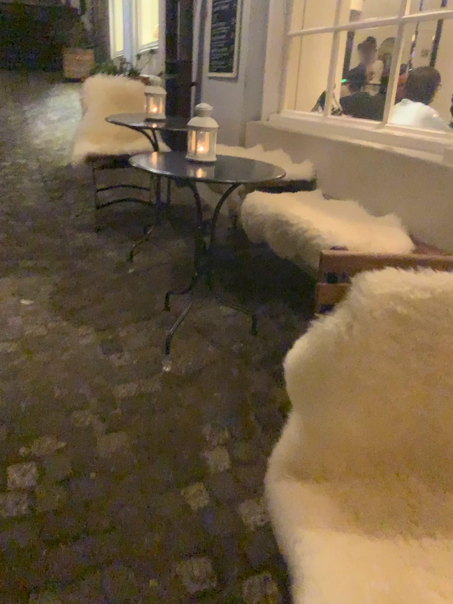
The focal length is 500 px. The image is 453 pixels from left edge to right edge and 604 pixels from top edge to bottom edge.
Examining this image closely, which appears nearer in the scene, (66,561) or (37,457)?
(66,561)

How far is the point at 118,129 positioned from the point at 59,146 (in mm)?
1819

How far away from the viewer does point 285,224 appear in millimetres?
2107

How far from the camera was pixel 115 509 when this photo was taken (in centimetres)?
142

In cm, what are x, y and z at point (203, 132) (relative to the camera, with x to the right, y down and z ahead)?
(-9, -62, 189)

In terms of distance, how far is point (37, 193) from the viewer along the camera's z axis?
3.77 meters

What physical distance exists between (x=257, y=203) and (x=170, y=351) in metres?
0.80

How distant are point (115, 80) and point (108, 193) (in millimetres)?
855

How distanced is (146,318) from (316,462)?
146 cm

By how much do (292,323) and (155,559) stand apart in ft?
4.12

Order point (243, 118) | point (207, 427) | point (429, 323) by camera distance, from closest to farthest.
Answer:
point (429, 323) < point (207, 427) < point (243, 118)

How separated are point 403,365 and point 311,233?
3.57 feet

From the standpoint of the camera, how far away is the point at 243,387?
6.31 feet

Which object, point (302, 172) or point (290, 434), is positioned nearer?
point (290, 434)

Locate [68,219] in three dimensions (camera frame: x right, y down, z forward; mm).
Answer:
(-1061, -513, 3369)

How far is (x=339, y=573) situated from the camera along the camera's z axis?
0.79 m

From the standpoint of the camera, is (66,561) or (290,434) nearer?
(290,434)

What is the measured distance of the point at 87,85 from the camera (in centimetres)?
341

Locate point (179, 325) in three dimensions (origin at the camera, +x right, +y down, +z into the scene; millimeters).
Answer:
(-209, 137, 2258)

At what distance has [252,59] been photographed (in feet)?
10.5

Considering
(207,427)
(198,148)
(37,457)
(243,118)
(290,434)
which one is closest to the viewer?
(290,434)

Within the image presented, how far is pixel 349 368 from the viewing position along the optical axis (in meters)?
0.92

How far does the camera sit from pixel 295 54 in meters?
3.12
